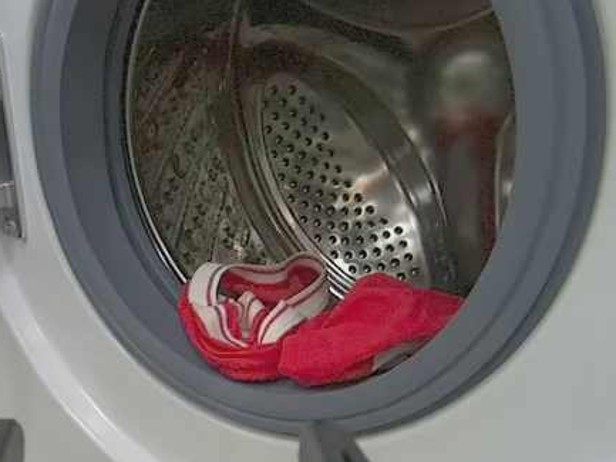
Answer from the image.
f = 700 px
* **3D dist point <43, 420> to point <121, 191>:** 19.8 centimetres
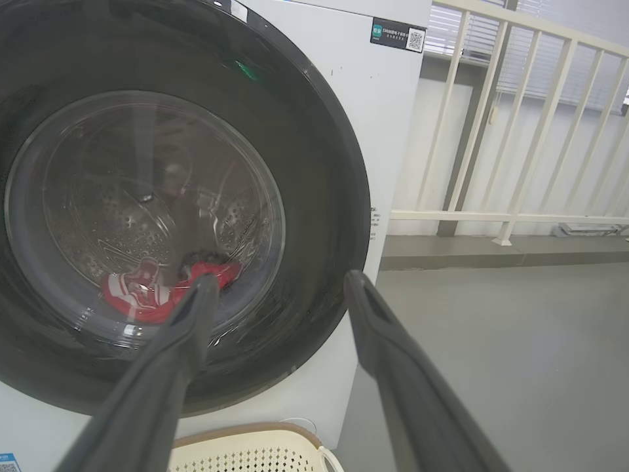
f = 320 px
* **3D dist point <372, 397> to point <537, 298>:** 104.1 centimetres
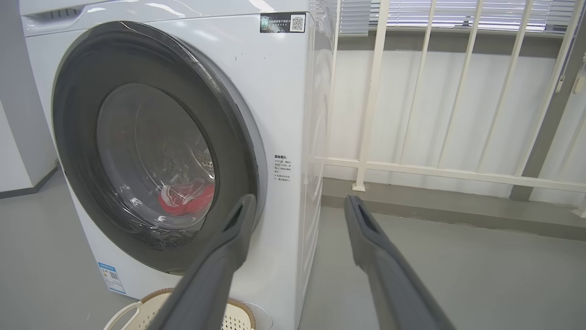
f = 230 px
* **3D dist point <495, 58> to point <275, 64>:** 134.7 centimetres
